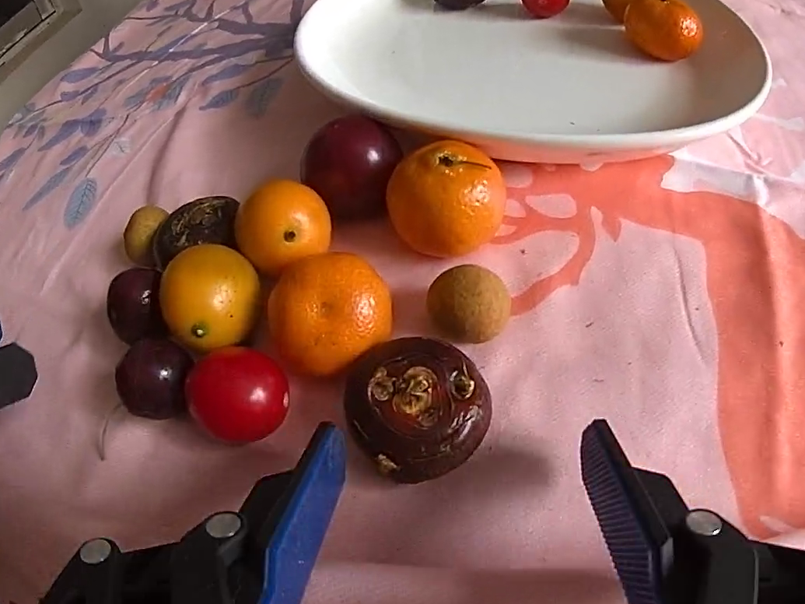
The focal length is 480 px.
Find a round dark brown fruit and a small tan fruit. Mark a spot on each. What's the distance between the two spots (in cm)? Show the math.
Round dark brown fruit: at (414, 396), depth ≈ 12.3 cm
Small tan fruit: at (466, 301), depth ≈ 13.9 cm
Gap in the image plane ≈ 2.8 cm
Depth gap = 13.9 − 12.3 = 1.6 cm
Straight-line distance = √(gap in the image plane² + depth gap²) = √(2.8² + 1.6²) = 3.2 cm
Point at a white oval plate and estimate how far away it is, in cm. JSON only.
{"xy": [531, 90], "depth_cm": 21.2}
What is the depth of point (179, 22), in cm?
35.3
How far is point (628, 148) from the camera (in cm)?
15.1
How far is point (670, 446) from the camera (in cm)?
12.8
